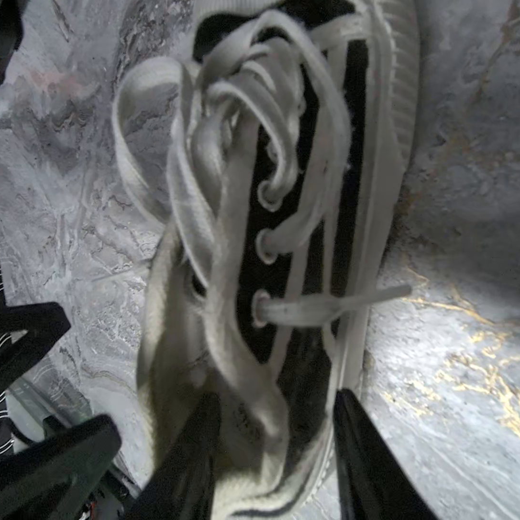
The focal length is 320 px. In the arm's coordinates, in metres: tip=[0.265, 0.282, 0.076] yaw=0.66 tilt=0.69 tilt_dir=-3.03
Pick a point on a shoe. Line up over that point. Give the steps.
Shoe: pixel (266, 108)
Going straight down, the gripper lands at: (353, 339)
Error right in the image ≈ -0.009 m
Error up in the image ≈ 0.082 m
Image right, in the arm's axes = (cos(yaw), sin(yaw)) = (cos(0.66), sin(0.66)) = (0.790, 0.613)
Image up, in the arm's axes = (-sin(yaw), cos(yaw)) = (-0.613, 0.790)
Move = error right × image right + error up × image up = -0.009 × (0.790, 0.613) + 0.082 × (-0.613, 0.790) = (-0.057, 0.059) m
Goal = tip + move = (0.265, 0.282) + (-0.057, 0.059) = (0.208, 0.341) m
Length of the move = √((-0.057)² + 0.059²) = 0.082 m
Lined up already (within 0.02 m)? 0.082 ≥ 0.02, so no
